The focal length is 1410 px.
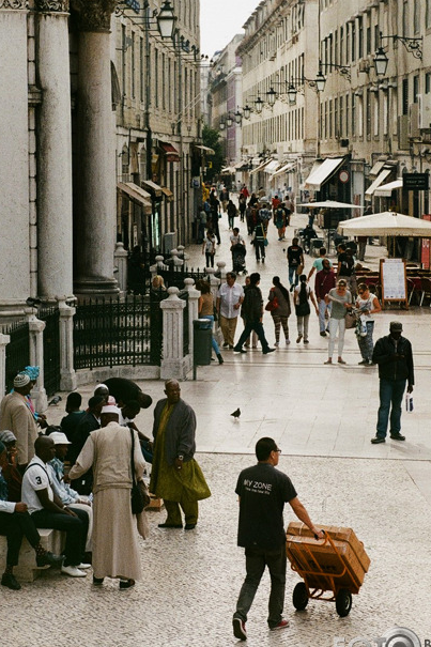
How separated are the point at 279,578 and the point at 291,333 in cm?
1923

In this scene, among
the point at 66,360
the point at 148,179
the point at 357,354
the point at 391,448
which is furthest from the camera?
the point at 148,179

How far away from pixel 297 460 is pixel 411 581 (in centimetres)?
511

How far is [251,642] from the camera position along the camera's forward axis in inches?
398

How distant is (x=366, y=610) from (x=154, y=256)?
79.8 ft

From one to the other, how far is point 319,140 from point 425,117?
110 ft

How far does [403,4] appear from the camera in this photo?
50200 millimetres

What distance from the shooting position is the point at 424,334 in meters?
29.0

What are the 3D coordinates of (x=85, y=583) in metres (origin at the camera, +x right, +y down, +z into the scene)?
(-1.09, 2.16, 11.75)

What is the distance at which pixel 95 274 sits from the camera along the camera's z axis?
85.9 feet

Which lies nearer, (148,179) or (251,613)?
(251,613)

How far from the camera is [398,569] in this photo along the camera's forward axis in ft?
39.6

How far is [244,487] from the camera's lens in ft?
33.7

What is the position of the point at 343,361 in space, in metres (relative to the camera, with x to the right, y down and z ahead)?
(2.30, 0.69, 25.20)

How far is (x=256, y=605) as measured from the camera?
11.1 metres

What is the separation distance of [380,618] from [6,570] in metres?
3.11

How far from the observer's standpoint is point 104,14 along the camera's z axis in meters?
25.7

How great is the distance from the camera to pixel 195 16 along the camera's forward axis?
216 ft

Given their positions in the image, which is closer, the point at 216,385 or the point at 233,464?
the point at 233,464

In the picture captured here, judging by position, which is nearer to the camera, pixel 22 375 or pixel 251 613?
pixel 251 613

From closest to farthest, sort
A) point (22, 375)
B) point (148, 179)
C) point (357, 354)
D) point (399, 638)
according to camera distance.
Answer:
1. point (399, 638)
2. point (22, 375)
3. point (357, 354)
4. point (148, 179)

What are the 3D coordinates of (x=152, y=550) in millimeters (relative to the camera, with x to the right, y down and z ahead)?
(-569, 2046, 12737)

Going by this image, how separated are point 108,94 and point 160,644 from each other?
17237 millimetres
